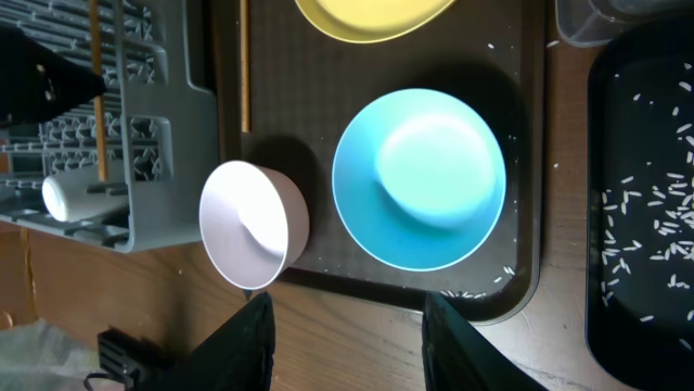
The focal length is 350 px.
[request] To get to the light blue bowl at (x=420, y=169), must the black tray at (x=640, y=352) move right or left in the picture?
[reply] left
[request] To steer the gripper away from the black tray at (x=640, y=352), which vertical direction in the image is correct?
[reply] up
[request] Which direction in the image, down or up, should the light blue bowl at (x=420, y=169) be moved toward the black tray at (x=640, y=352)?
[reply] down
